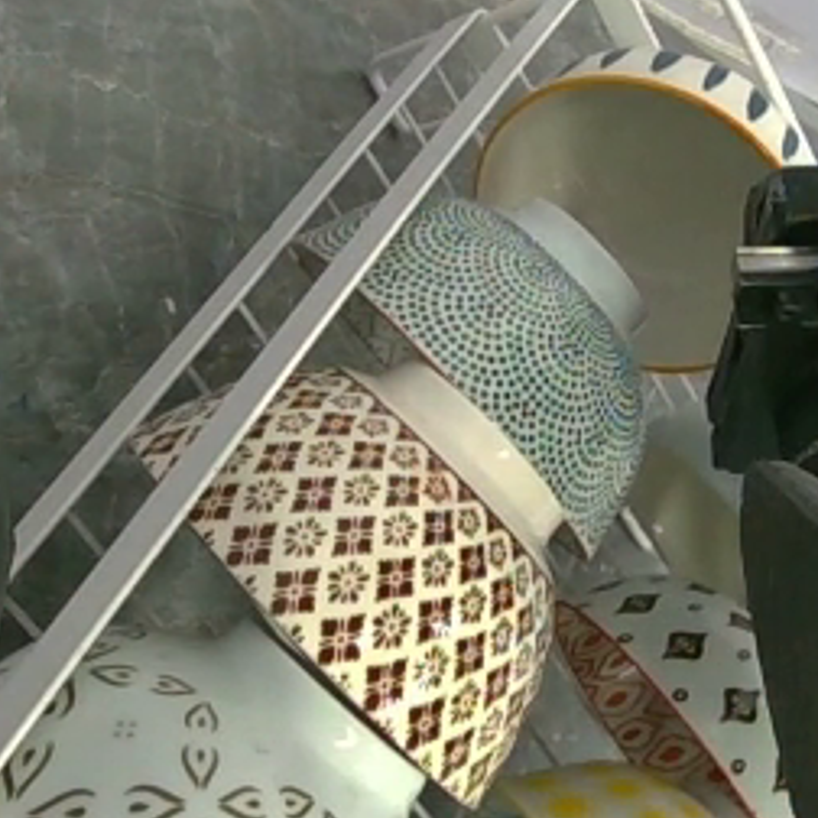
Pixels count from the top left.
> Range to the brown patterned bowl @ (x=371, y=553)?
9.7 inches.
